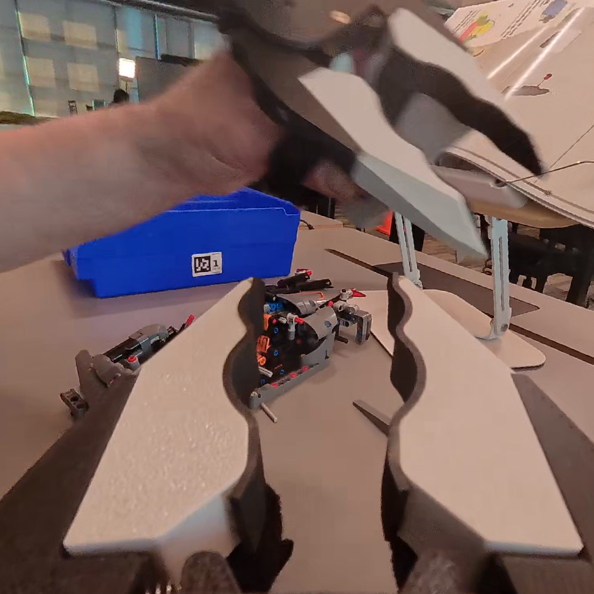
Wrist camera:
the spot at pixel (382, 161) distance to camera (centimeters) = 17.9
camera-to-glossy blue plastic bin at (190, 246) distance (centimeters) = 58.1
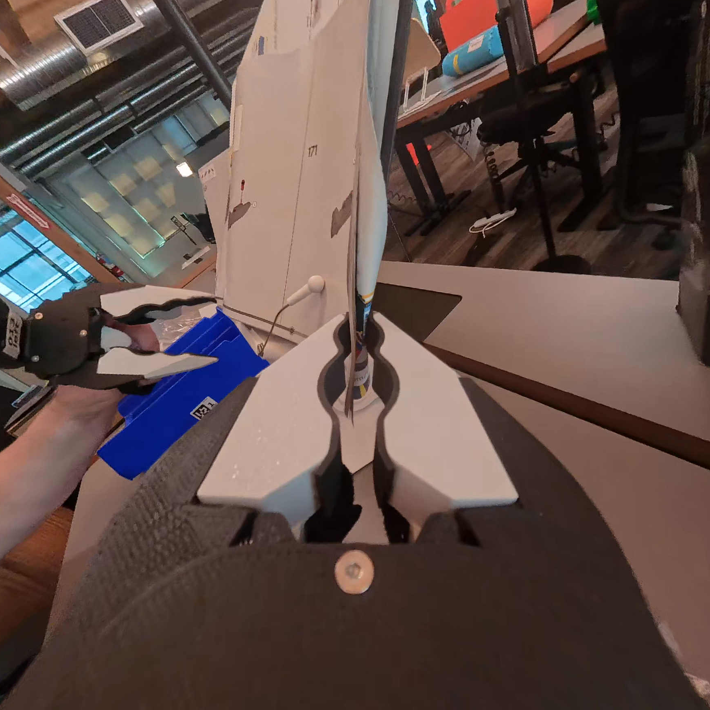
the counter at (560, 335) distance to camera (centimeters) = 33.9
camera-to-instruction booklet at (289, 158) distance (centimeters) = 20.6
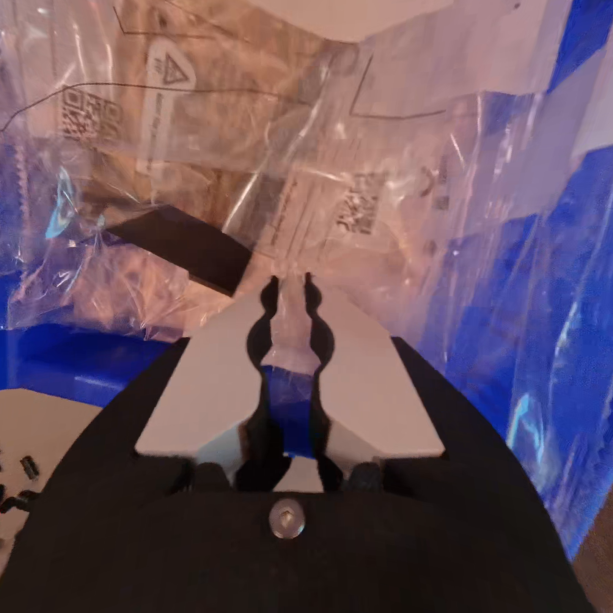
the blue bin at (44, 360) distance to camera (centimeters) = 13.8
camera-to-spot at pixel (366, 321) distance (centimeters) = 10.3
